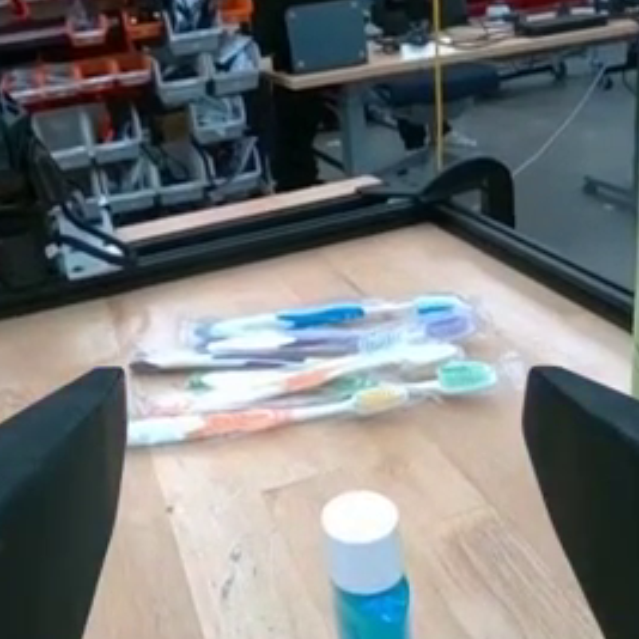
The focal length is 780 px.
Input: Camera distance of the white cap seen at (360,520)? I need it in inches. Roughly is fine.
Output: 9
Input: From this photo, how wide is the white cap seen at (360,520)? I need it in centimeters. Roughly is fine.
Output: 2
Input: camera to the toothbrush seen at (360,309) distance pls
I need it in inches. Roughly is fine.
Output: 22
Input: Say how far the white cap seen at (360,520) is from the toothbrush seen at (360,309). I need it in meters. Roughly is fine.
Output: 0.33
